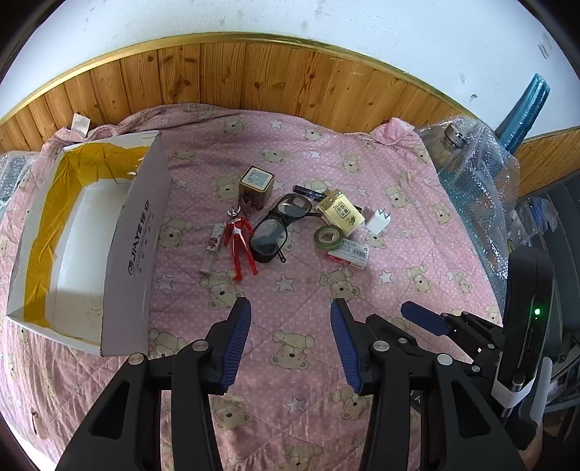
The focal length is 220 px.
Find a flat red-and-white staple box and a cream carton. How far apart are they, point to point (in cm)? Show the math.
Flat red-and-white staple box: at (348, 254), depth: about 34.9 cm
Cream carton: at (341, 212), depth: about 36.8 cm
Difference across the image: about 7.0 cm
Depth difference = 36.8 - 34.9 = 1.9 cm
Total distance = sqrt(difference across the image^2 + depth difference^2) = sqrt(7.0^2 + 1.9^2) = 7.3 cm
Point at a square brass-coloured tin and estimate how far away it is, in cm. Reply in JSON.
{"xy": [256, 185], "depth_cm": 33.3}
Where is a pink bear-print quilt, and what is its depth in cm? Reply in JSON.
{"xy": [290, 297], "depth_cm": 31.4}
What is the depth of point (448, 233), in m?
0.441
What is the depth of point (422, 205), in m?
0.456
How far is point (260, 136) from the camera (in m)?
0.429
